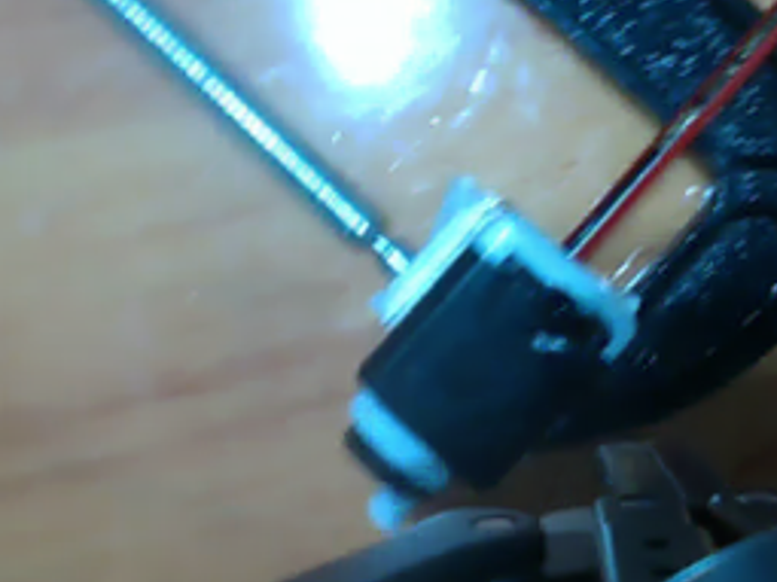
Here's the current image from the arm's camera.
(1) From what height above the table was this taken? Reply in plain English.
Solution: The lens's height over the table is 0.410 metres.
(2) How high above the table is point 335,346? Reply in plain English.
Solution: Relative to the table, the height of point 335,346 is 0.000 metres.
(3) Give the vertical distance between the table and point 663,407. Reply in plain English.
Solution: Point 663,407 is 0.015 metres above the table.
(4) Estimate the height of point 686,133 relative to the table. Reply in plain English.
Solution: Point 686,133 is 0.019 metres above the table.
